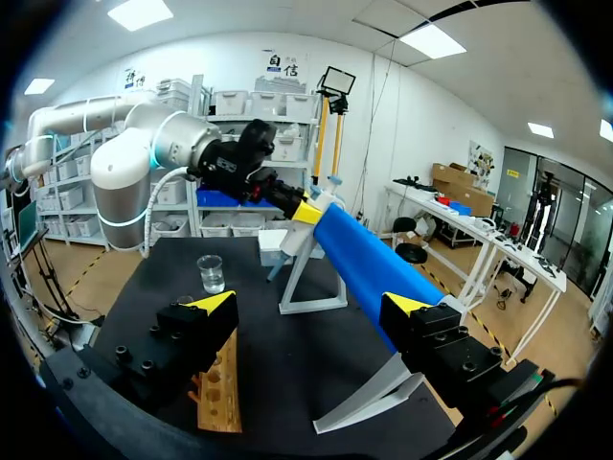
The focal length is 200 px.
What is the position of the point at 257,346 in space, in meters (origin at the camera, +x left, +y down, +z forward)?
(0.105, 0.243, 0.336)

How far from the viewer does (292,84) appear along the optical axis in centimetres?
194.1

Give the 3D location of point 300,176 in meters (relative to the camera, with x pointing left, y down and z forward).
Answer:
(0.123, -0.559, 2.383)

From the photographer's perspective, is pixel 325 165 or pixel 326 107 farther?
pixel 325 165

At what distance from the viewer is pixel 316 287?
533 millimetres

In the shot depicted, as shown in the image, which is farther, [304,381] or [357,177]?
[357,177]

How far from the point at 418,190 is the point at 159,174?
118.71 inches

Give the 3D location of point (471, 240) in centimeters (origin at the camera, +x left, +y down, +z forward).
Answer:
(-277.1, 28.7, 265.6)

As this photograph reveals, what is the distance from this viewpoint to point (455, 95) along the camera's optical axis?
7.862 ft

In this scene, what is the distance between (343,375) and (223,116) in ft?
6.111

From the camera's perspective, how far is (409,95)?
2.285 m

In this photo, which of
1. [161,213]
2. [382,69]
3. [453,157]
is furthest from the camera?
[453,157]

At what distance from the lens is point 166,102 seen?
1249 millimetres

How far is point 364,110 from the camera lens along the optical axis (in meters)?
2.244

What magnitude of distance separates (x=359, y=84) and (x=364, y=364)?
9.088 ft

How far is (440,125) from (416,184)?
1.616 m

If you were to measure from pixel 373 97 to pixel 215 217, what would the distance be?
245.6 centimetres

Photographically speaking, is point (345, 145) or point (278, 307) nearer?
point (278, 307)

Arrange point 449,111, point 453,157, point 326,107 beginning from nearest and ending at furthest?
point 326,107, point 449,111, point 453,157

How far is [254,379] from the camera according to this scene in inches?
10.39

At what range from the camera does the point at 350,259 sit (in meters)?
0.242

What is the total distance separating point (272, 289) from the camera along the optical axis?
50.5cm

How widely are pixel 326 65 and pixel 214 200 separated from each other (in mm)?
2043
